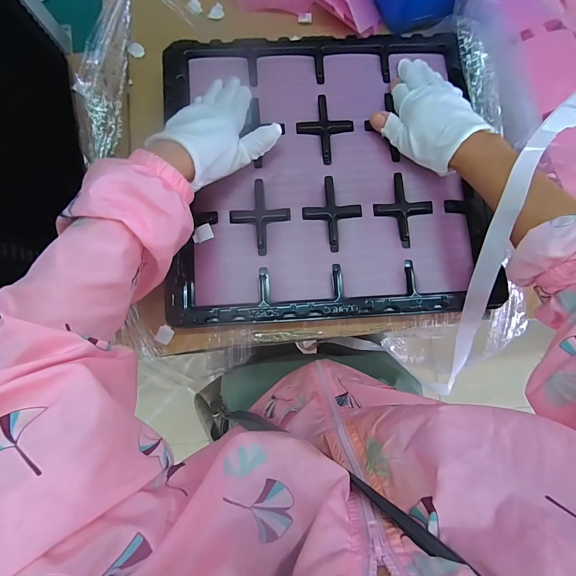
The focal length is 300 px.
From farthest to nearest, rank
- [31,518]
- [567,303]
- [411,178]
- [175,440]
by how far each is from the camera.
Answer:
[175,440]
[411,178]
[567,303]
[31,518]

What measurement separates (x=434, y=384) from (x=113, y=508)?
539 mm

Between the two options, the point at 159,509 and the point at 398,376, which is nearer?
the point at 159,509

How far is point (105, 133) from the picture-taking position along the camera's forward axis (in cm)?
36.7

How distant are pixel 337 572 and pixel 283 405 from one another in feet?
0.900

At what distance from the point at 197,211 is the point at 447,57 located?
36.5cm

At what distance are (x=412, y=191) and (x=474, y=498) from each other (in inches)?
11.61

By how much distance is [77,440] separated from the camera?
16.7 cm

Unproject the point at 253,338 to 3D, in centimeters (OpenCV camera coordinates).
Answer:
(-4.2, 6.1, 36.4)

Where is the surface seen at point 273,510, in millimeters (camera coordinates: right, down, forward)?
(-10, 154, 209)

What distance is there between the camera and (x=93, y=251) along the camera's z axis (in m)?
0.221

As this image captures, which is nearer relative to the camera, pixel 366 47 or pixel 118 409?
pixel 118 409

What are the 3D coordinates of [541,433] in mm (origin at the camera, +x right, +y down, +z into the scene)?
(172, 99, 205)

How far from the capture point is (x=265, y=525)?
0.199 metres

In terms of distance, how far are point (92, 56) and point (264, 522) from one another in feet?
1.580

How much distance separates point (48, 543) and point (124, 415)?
0.230 feet

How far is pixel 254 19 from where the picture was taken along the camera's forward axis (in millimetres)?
421

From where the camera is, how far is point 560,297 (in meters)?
0.260

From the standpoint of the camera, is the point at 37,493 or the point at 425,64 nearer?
the point at 37,493

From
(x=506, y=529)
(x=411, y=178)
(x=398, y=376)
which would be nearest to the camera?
(x=506, y=529)

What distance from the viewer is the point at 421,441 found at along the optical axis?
0.787 ft

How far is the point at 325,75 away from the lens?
0.371 metres

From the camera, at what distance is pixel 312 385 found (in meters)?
0.447
